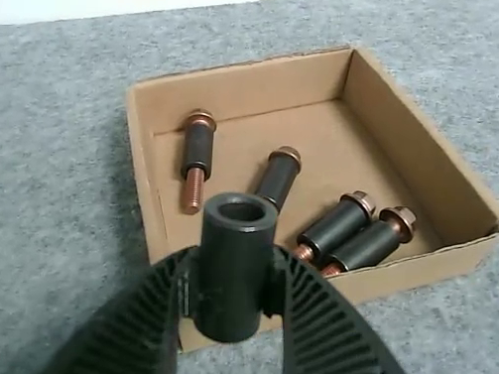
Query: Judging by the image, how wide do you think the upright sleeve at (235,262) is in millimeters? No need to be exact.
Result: The estimated width of the upright sleeve at (235,262) is 21 millimeters.
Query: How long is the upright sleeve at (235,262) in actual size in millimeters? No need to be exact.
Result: Physically, the upright sleeve at (235,262) is about 40 millimeters in length.
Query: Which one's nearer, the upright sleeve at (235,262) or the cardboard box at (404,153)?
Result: Of the two, the upright sleeve at (235,262) and the cardboard box at (404,153), the one nearest the camera is the upright sleeve.
